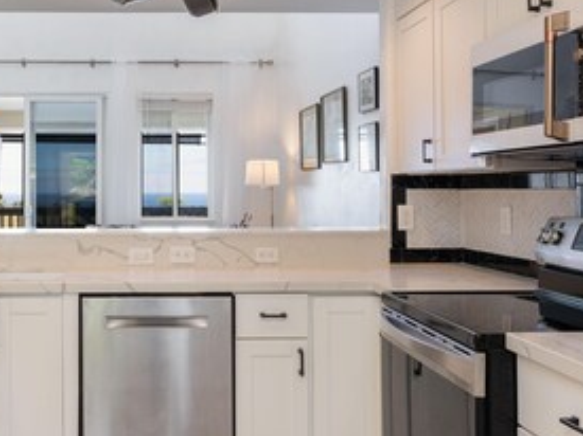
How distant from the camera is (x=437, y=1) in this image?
286 cm

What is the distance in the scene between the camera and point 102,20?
6.76 metres

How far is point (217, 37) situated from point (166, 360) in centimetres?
507

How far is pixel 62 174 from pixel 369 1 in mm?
4106

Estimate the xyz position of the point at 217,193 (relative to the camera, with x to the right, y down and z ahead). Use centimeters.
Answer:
(-80, -25, 702)

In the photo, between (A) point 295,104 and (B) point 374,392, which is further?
(A) point 295,104

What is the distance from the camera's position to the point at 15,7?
3.48m

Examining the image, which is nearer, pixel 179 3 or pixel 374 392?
pixel 374 392

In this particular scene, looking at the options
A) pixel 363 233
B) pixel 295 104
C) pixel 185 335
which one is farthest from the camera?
pixel 295 104

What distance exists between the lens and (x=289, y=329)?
267 centimetres

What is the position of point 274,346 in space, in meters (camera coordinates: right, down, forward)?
(-0.08, 0.50, 2.66)

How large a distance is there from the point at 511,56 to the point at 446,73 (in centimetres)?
70

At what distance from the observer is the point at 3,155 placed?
22.9ft

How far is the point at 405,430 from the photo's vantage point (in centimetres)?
230

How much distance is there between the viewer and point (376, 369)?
8.97 ft

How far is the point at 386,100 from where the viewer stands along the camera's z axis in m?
3.26

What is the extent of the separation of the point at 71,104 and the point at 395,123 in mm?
4589

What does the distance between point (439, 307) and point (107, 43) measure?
559cm

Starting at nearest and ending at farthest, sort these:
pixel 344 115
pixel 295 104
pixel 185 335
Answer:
pixel 185 335 → pixel 344 115 → pixel 295 104

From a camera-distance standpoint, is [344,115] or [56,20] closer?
[344,115]

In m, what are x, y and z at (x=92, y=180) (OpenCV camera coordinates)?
(-2.11, -0.40, 6.84)

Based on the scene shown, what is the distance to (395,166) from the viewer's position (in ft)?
10.7

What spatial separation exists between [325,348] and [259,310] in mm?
298
